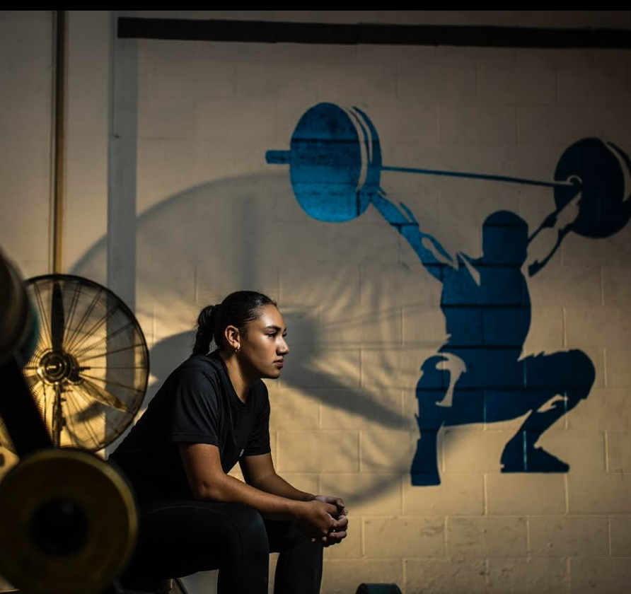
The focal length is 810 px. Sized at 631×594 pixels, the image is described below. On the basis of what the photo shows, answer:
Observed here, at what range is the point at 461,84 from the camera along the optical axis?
155 inches

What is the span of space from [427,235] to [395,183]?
0.96 ft

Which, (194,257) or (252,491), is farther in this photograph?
(194,257)

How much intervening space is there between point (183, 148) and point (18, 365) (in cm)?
239

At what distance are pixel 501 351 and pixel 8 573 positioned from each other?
2725 mm

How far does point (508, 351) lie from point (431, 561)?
103 cm

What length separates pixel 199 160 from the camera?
382 centimetres

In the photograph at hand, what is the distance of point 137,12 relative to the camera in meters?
3.86

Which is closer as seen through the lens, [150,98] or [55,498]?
[55,498]

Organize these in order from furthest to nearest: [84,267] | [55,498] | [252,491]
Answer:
1. [84,267]
2. [252,491]
3. [55,498]

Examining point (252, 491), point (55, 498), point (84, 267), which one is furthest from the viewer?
point (84, 267)

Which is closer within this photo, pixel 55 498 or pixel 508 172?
pixel 55 498

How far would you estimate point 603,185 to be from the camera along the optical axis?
3922 millimetres

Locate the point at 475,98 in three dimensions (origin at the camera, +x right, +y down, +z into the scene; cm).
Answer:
(77, -96, 393)

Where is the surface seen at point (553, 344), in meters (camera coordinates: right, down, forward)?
(1.12, 0.23, 3.83)

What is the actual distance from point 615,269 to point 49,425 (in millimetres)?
2660

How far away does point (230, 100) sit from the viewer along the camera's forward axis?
12.6ft

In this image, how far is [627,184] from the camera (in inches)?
155

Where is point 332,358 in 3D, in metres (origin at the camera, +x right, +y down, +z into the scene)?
(0.08, 0.28, 3.78)

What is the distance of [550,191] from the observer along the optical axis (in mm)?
3904

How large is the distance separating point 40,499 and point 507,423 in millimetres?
2634

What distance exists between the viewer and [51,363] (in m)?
3.27

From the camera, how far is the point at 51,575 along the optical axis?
1548 mm
